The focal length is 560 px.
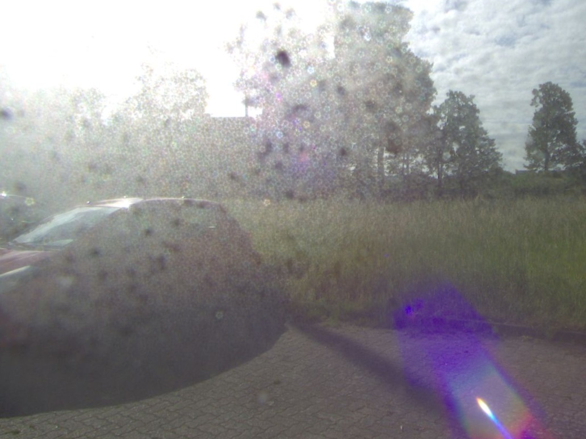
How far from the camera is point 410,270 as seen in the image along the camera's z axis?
722 cm

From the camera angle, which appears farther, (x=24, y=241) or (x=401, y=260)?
(x=401, y=260)

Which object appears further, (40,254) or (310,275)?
(310,275)

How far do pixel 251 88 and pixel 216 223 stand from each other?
46424 mm

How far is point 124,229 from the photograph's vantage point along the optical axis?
7.32 m

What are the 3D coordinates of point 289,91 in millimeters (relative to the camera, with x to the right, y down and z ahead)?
(-272, -12039, 54192)

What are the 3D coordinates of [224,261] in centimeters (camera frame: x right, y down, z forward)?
(-88, 53, 744)

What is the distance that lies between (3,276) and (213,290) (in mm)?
2520

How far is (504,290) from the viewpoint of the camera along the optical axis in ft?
22.4

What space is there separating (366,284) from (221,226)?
208cm

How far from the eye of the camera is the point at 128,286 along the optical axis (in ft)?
20.7

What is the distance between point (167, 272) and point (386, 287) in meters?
2.79

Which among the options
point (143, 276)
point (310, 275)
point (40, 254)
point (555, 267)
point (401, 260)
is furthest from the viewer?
point (310, 275)

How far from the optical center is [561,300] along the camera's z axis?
20.4 feet

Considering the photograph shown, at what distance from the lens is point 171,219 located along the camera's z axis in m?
6.90

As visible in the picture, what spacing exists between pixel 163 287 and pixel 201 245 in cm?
73

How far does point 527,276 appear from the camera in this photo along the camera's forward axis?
6784mm

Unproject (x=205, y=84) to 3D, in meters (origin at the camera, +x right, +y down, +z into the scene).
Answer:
(-11.19, -16.96, 73.24)

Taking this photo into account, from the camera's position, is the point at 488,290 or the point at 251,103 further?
the point at 251,103

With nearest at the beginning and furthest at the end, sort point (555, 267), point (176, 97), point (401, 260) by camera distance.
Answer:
1. point (555, 267)
2. point (401, 260)
3. point (176, 97)

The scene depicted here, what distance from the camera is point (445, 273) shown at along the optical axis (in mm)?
6978

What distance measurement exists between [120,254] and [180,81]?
2661 inches

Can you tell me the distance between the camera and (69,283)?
5.78 metres
